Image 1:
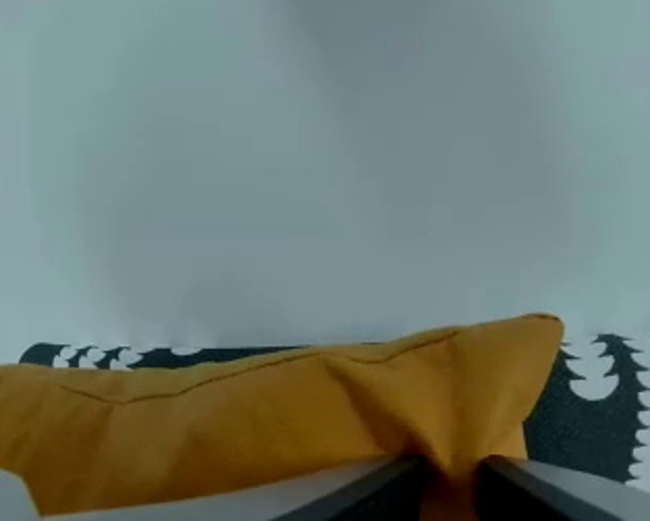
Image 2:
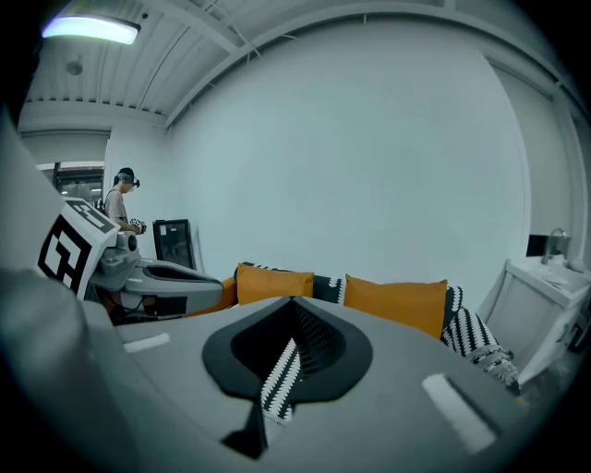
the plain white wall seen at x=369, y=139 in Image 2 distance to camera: 0.608 m
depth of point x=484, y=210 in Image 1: 0.240 m
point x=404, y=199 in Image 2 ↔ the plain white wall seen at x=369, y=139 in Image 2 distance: 0.364 m
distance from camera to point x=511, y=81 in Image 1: 0.212 m
